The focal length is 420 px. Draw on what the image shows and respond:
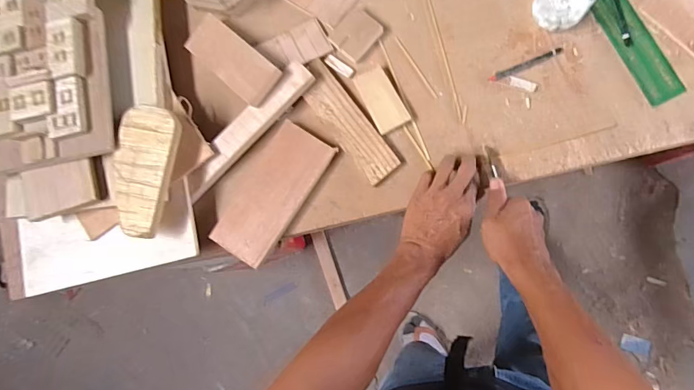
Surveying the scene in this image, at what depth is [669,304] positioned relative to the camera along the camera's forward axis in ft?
3.91

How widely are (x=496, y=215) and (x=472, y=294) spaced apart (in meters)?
0.89

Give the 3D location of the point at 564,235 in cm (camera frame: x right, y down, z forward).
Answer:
(67.3, 12.7, 127.5)

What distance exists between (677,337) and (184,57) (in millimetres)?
1448

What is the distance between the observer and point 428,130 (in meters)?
0.57

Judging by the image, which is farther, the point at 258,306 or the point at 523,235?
the point at 258,306

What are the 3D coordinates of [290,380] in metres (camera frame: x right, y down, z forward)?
(-0.046, 0.154, 0.348)

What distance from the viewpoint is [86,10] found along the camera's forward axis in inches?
22.39

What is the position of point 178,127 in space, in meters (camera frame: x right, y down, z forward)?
(-0.221, -0.089, 0.568)

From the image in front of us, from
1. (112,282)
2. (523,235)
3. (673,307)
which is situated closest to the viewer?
(523,235)

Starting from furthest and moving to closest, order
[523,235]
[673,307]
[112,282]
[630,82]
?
[112,282] → [673,307] → [630,82] → [523,235]

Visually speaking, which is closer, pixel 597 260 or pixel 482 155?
pixel 482 155

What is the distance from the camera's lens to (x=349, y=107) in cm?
58.4

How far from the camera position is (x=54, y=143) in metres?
0.56

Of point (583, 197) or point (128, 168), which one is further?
point (583, 197)

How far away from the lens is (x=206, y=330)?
140.0 centimetres

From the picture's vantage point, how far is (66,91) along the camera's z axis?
1.835ft

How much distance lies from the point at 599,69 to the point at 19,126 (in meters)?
0.76

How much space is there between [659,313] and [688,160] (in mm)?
454

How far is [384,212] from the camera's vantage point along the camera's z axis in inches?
22.74

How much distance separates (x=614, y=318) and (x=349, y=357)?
3.908 ft

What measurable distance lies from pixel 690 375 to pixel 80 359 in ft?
6.14

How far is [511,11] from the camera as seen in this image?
574mm
